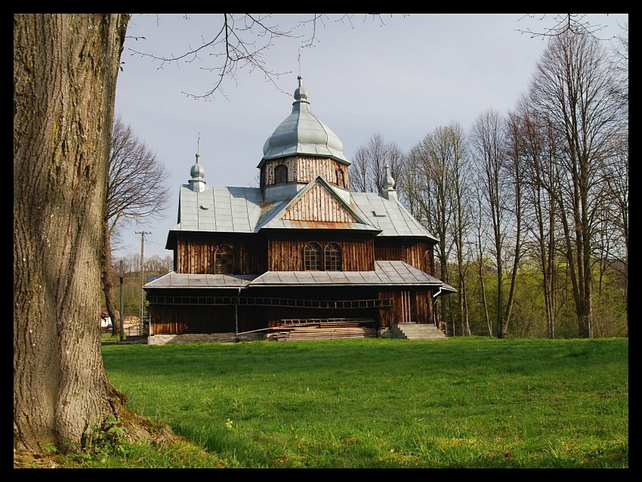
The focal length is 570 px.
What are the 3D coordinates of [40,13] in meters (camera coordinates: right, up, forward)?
(-2.23, 1.80, 4.52)

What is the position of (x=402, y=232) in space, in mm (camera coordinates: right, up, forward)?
(4568, 484, 31781)

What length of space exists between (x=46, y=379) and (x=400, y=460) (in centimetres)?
300

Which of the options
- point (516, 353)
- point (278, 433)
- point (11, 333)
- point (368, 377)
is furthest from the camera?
point (516, 353)

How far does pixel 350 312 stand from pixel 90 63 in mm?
24055

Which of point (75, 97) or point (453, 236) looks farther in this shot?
point (453, 236)

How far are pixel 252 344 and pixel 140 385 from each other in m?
11.9

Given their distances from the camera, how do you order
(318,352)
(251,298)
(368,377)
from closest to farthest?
(368,377) → (318,352) → (251,298)

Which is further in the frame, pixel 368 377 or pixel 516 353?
pixel 516 353

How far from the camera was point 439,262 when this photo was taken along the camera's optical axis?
4091 centimetres

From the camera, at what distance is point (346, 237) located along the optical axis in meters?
28.7

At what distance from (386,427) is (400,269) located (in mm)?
23700

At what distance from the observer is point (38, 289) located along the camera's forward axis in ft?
14.7

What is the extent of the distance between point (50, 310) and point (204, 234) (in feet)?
78.8

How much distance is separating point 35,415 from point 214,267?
78.4 ft

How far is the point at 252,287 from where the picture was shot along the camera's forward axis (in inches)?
1054

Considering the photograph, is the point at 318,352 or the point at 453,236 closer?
the point at 318,352

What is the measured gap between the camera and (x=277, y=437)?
5.74 metres

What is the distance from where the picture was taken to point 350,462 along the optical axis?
4.87 m

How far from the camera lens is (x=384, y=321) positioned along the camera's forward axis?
28016 millimetres

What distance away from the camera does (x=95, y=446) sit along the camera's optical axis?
15.0ft

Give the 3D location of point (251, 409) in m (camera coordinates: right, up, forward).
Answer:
(-0.96, -2.32, 7.85)

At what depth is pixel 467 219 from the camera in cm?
3956
